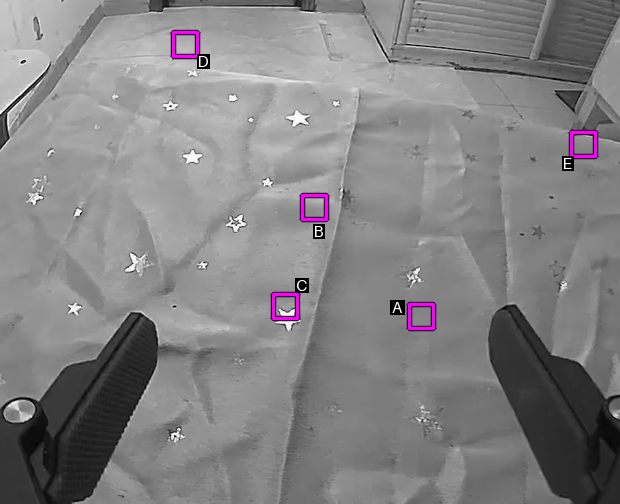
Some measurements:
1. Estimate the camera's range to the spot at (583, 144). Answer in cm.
30.0
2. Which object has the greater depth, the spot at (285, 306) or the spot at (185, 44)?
spot at (185, 44)
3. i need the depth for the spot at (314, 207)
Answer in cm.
23.7
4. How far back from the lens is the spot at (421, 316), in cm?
20.0
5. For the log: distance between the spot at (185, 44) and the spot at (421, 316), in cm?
203.5
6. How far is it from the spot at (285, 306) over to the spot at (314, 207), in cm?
6.2
